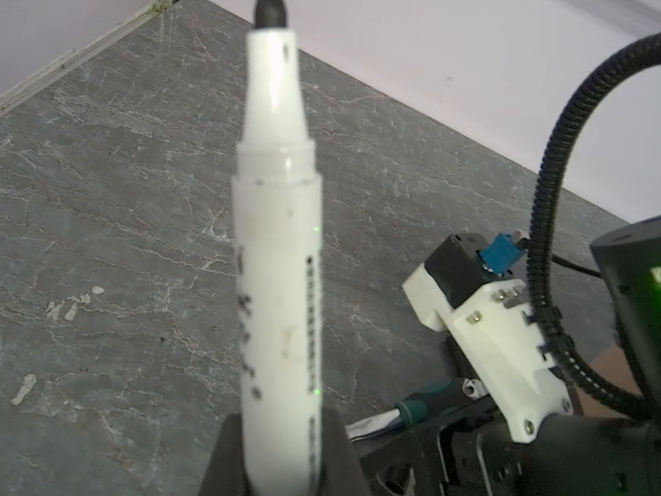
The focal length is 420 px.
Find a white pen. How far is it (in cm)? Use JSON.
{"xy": [278, 180], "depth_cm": 5.8}
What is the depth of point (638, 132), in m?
0.495
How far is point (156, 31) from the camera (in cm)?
49.7
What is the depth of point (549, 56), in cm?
48.7
